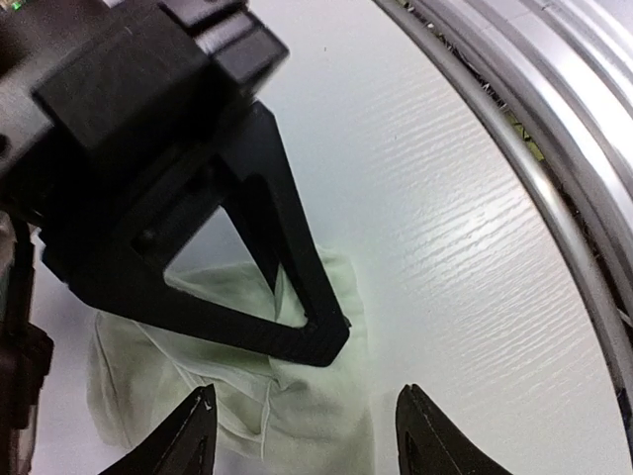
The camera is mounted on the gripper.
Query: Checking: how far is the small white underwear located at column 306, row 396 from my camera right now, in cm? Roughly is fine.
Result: 12 cm
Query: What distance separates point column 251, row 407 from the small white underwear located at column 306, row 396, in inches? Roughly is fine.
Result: 1 in
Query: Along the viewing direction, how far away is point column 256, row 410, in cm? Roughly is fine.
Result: 13 cm
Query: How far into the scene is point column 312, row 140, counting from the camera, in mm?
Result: 156 mm
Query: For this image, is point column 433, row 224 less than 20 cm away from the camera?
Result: yep
